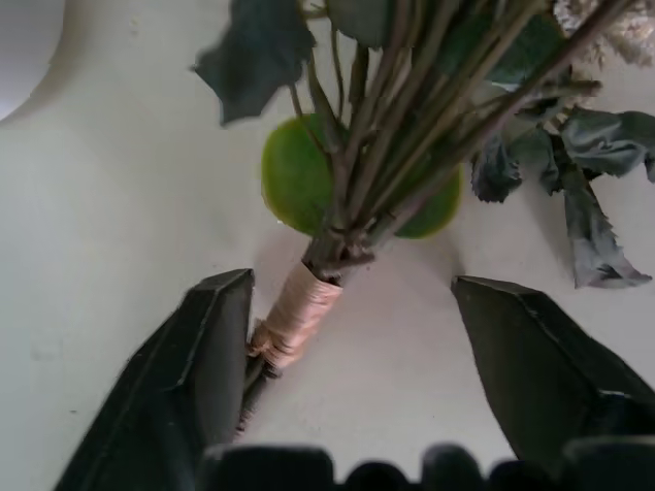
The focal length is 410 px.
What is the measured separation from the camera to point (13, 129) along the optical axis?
11.6 cm

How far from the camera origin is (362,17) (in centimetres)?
7.6

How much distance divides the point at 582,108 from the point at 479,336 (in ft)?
0.206

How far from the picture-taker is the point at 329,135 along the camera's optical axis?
0.269 ft

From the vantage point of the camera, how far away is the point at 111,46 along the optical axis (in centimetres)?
11.1

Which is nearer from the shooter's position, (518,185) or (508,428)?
(508,428)

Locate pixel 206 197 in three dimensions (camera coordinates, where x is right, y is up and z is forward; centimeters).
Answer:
(-3.3, 1.3, 11.2)

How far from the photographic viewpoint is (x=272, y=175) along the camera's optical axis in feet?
0.299

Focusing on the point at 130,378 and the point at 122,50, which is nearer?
the point at 130,378

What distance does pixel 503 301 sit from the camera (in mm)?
83

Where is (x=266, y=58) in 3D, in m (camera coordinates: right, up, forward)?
(-0.013, 0.039, 0.084)

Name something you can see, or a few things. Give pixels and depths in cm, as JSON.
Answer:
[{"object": "stem", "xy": [296, 329], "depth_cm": 9.8}]

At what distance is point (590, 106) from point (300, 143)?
0.078m

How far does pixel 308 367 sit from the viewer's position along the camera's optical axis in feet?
0.371

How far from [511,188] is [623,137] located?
2.7cm

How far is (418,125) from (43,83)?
108 mm

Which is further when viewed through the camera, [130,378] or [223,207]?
[223,207]

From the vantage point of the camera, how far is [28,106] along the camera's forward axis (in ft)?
0.378
